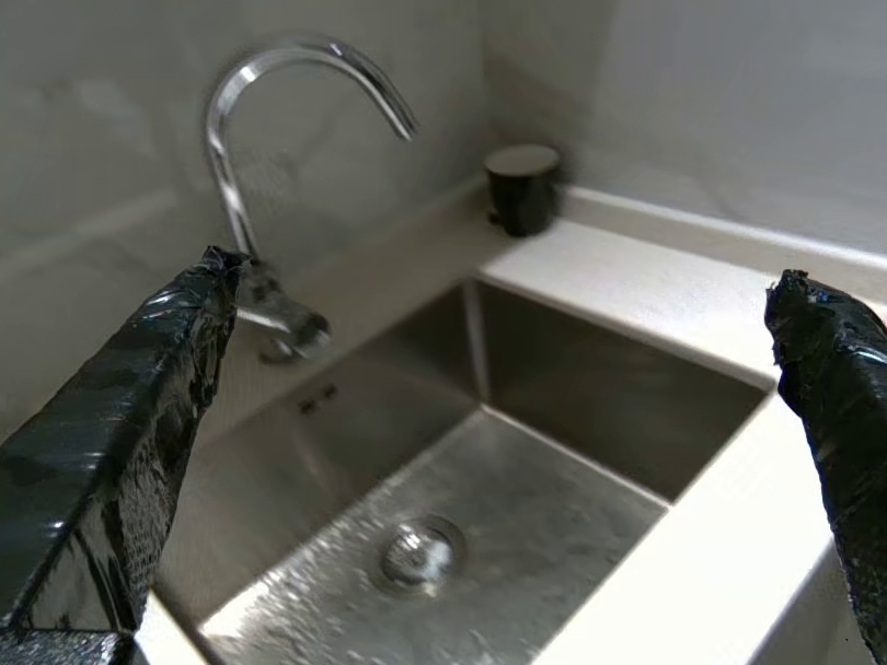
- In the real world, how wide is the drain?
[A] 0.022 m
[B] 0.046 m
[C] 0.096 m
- C
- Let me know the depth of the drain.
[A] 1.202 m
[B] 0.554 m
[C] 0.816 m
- C
